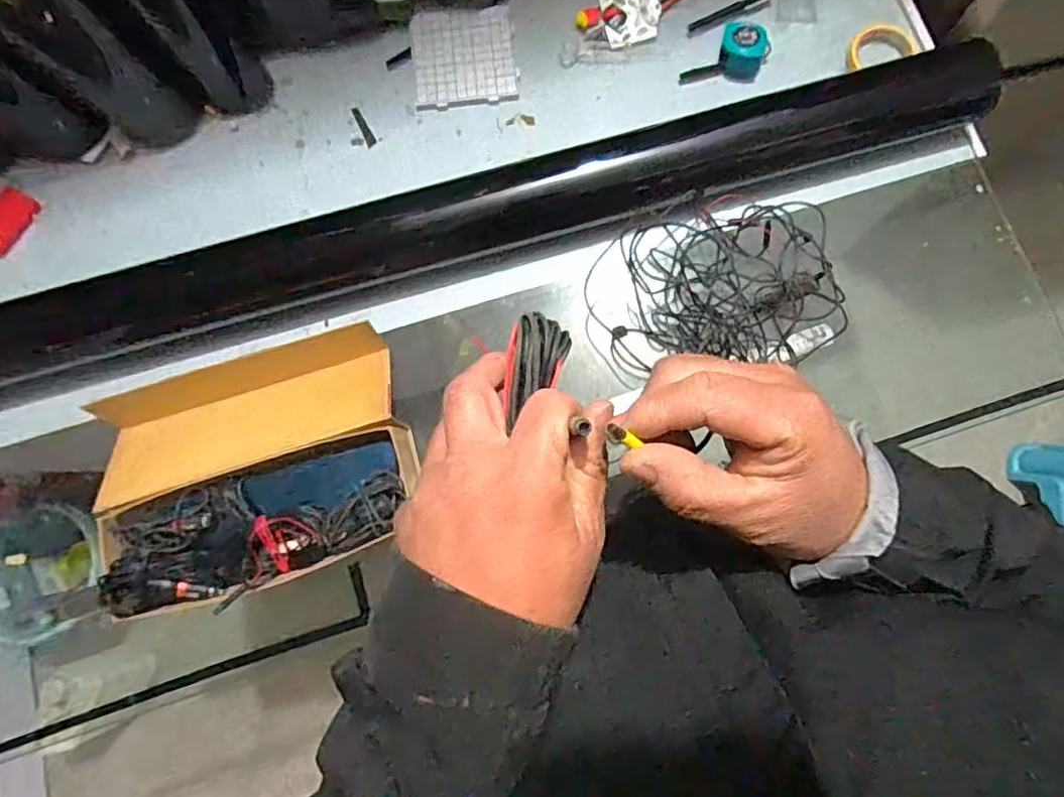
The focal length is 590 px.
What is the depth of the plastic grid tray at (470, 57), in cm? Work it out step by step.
Endpoints: (411, 58), (515, 58)
Physical span ~ 15.0 cm
Apparent span = 515 - 411 = 104 px
Distance from the camera = focal length * physical span / apparent span = 590 * 15.0 / 104 = 85.1 cm
